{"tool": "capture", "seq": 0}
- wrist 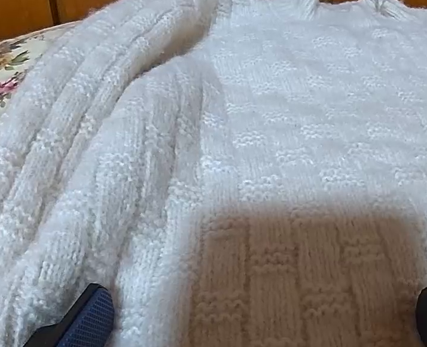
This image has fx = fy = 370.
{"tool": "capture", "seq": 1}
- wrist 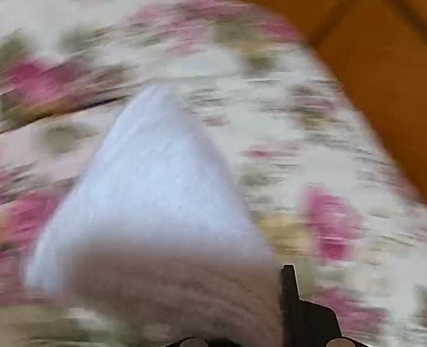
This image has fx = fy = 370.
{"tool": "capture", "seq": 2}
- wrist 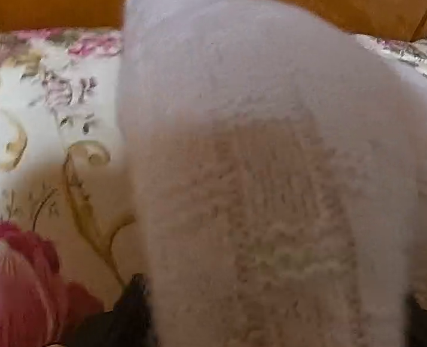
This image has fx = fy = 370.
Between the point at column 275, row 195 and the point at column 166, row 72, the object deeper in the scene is the point at column 166, row 72.
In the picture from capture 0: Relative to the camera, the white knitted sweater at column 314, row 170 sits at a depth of 6.0 inches.
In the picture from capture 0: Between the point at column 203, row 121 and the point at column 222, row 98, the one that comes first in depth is the point at column 203, row 121.
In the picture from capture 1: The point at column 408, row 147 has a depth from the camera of 18.1 inches.
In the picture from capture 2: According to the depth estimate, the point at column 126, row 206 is 5.9 inches from the camera.
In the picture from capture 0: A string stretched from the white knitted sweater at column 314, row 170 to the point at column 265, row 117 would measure 2.0 inches.
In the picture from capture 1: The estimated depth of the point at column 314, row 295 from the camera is 8.6 inches.
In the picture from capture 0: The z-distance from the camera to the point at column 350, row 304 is 4.0 inches.
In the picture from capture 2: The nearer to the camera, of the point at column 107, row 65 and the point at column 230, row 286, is the point at column 230, row 286.
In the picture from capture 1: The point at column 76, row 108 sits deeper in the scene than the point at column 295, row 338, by 5.1 inches.
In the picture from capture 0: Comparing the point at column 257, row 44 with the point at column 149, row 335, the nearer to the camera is the point at column 149, row 335.
